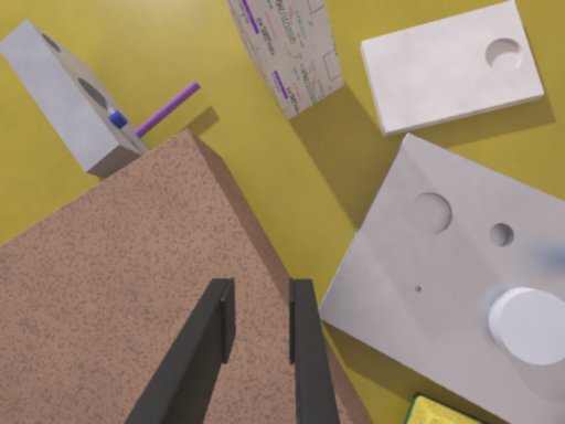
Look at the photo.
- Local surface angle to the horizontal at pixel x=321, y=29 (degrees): 63
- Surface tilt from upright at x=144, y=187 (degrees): 90
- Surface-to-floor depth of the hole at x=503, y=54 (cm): 0.5
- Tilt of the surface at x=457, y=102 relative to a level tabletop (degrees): 0
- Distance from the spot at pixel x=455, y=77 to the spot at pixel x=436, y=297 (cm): 16.5
